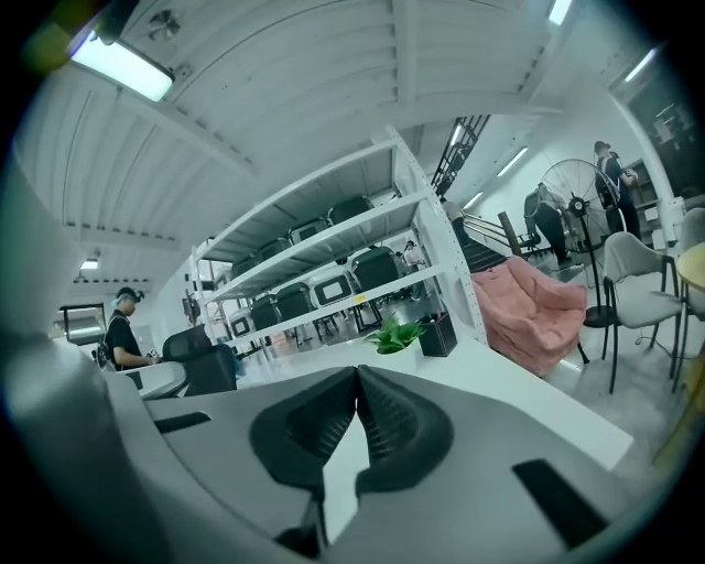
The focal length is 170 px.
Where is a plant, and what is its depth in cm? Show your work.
Position in the image: (398, 335)
Edges: (385, 323), (406, 347)
Size in pixels = sqrt((406 - 385)**2 + (347 - 323)**2) = 32 px
Real size ~ 9.0 cm
Distance = focal length * real size / size in pixels = 170 * 9.0 / 32 = 47.8 cm
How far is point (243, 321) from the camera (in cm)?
133.3
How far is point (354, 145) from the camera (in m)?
1.769
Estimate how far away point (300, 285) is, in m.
1.191
